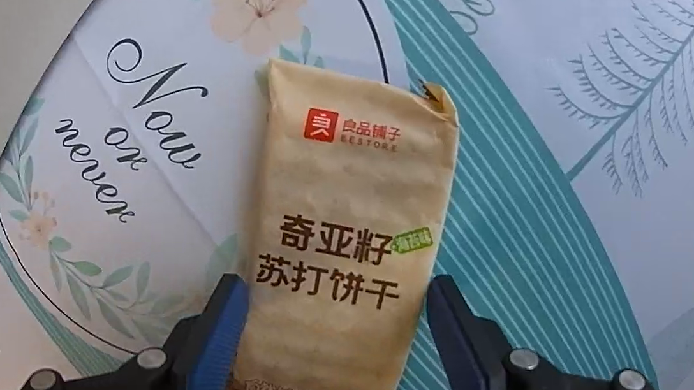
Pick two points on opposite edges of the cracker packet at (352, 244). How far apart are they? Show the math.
Real span ≈ 5.7 cm
Edge pixels: (254, 233), (435, 254)
Apparent span = √((435 - 254)² + (254 - 233)²) = 182 px
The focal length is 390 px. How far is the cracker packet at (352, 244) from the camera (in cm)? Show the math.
Distance = focal length × real span / apparent span = 390 × 5.7 / 182 = 12.2 cm
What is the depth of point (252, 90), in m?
0.124
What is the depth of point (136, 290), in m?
0.138
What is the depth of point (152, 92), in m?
0.127
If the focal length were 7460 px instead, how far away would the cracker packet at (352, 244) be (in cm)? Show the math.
Distance = focal length × real span / apparent span = 7460 × 5.7 / 182 = 233.6 cm
